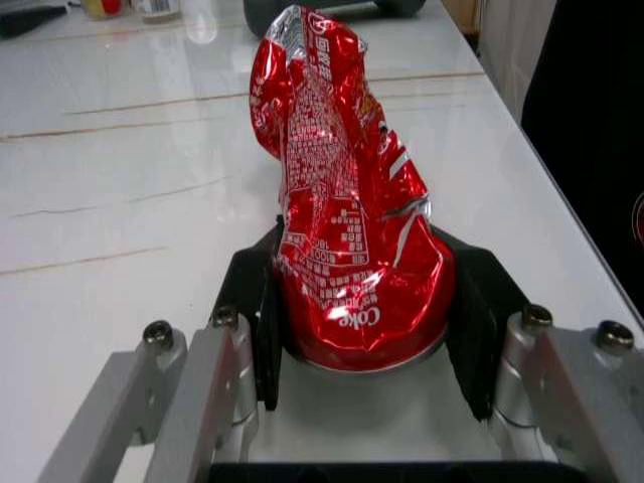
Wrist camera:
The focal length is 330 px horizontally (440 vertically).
1. Measure how far the surface at [345, 118] and the surface at [314, 60] are from each other. Roughly is fine. Don't use digits.
Two centimetres
2. Work out how far the surface at [283, 30] is from the surface at [302, 68]. Roughly is fine. Don't use digits.
Two centimetres
3. Tell me how far it is between the surface at [259, 85] and the surface at [306, 117]. Roughly is fine. Don't use digits.
Three centimetres
4. Is the camera more than 6.1 centimetres away from the surface at [283, 30]?
Yes
5. From where this photo was taken, how far away is the surface at [328, 74]? Roughly is fine. Don't use digits.
Thirteen centimetres
6. Please tell me the depth of the surface at [302, 68] as seen from the camera. Roughly is fine. Don't use digits.
Thirteen centimetres
7. What depth does the camera see the surface at [345, 118] at? Roughly is fine. Don't use digits.
Twelve centimetres
